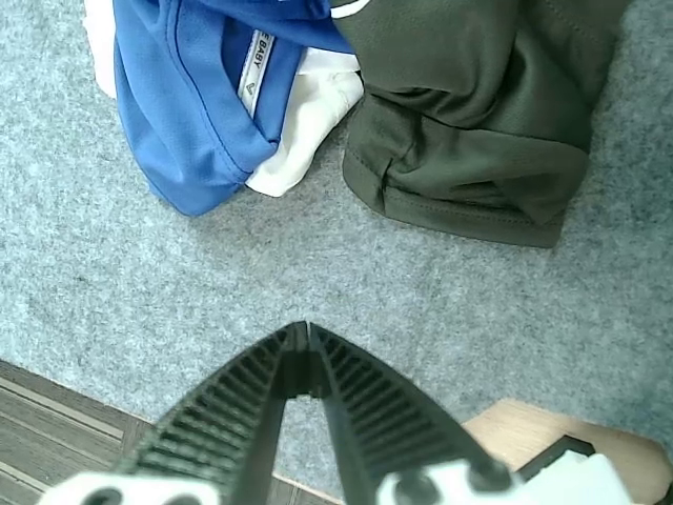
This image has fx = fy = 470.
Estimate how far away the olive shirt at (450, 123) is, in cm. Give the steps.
Actual size ≈ 10.5 cm
Edges: (352, 123), (590, 123)
Size in pixels = 590 - 352 = 238 px
Depth = focal length × actual size / size in pixels = 470 × 10.5 / 238 = 20.7 cm
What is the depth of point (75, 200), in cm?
30.3
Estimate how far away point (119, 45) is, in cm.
22.4
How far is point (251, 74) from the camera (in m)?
0.22
